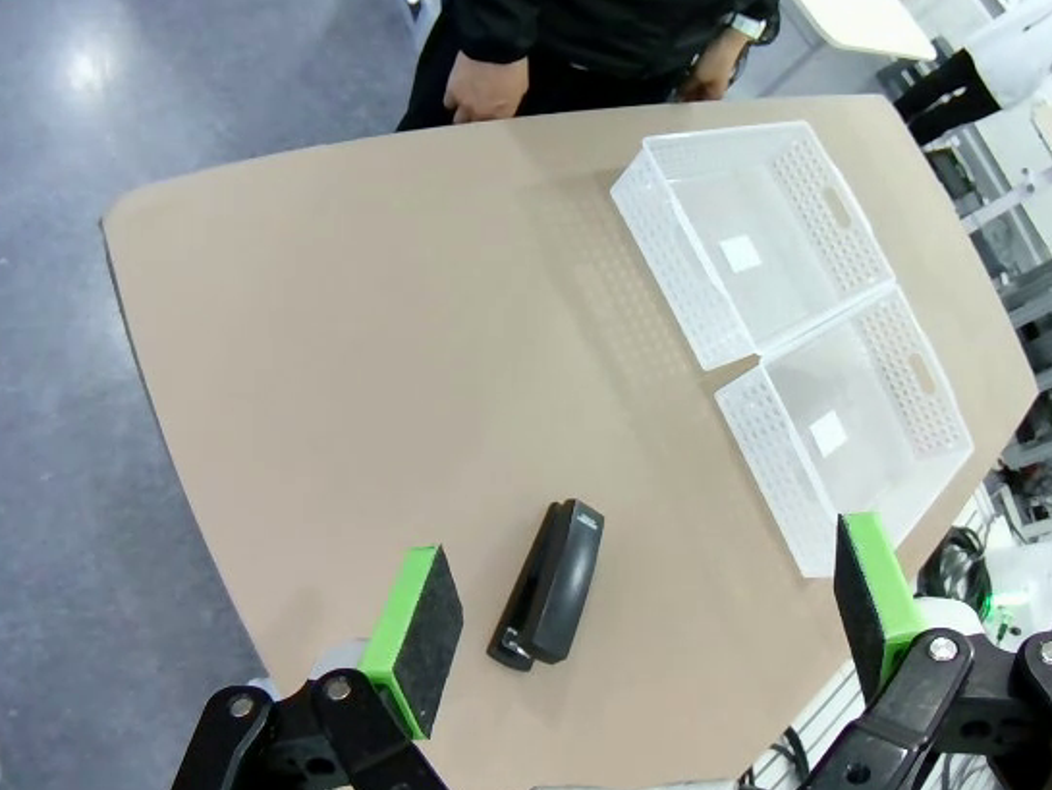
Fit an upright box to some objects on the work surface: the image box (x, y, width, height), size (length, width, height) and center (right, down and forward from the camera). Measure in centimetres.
black stapler: [488, 498, 116, 174], [11.5, 3.7, 5.5], [1.2, 12.6, 45.4] cm

